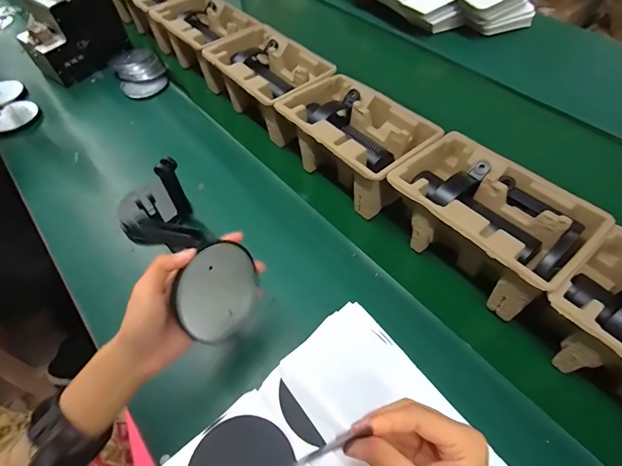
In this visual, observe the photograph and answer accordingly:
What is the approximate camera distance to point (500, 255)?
39.0 cm

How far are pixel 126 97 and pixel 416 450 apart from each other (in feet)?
2.750

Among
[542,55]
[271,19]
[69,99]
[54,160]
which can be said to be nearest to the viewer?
[54,160]

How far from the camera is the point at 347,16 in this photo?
997 millimetres

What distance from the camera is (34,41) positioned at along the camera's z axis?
29.77 inches

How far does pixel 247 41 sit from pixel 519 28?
0.648 m

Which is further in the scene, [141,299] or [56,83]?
[56,83]

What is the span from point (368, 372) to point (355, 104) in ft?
1.313

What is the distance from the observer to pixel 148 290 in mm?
318

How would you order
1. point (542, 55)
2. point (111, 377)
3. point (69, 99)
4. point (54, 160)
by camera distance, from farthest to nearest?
point (542, 55) → point (69, 99) → point (54, 160) → point (111, 377)

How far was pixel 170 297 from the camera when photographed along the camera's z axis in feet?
1.090

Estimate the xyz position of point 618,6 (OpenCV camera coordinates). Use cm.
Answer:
(129.8, -95.5, 154.4)

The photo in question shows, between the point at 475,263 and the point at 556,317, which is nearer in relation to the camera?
the point at 556,317

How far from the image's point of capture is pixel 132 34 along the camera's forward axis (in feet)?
3.353

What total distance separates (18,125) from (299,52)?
57.1 centimetres

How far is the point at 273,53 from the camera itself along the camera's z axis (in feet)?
2.223

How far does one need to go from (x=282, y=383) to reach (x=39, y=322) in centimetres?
79.7

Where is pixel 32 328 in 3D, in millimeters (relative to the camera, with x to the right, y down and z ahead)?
(-651, 222, 856)

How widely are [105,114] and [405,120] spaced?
0.598 metres

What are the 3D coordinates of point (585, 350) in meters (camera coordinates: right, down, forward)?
(0.282, 0.121, 0.377)

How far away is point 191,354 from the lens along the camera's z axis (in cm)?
50.8

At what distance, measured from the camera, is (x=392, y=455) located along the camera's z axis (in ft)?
0.769

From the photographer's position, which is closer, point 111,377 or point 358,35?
point 111,377
